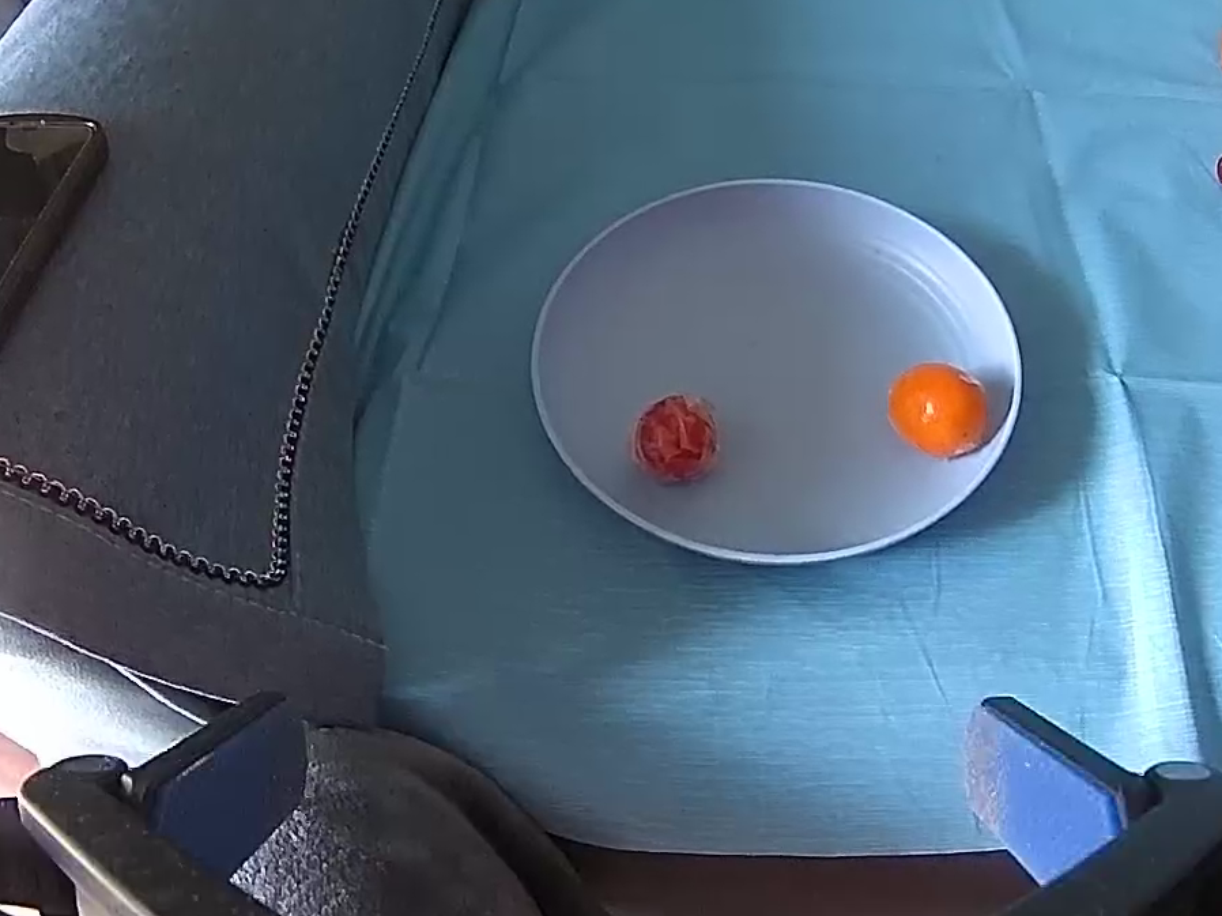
Input: For the orange fruit at (x=939, y=407) to come late in a sideways sweep across the picture, which side should the sweep start on, right or left?
Output: left
Input: Coming at the orange fruit at (x=939, y=407) from the side opposite the mottled red fruit at (x=674, y=438): is that the right or left in the camera image?
Output: right
